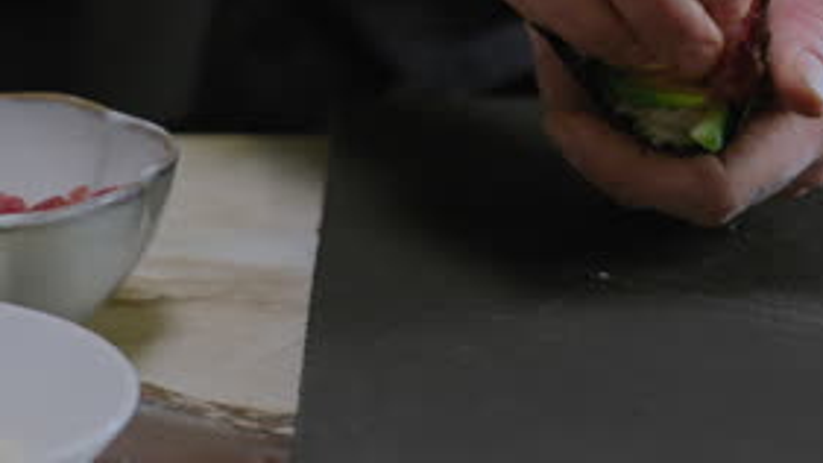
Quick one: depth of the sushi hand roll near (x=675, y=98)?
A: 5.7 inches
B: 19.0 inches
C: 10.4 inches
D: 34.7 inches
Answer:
D
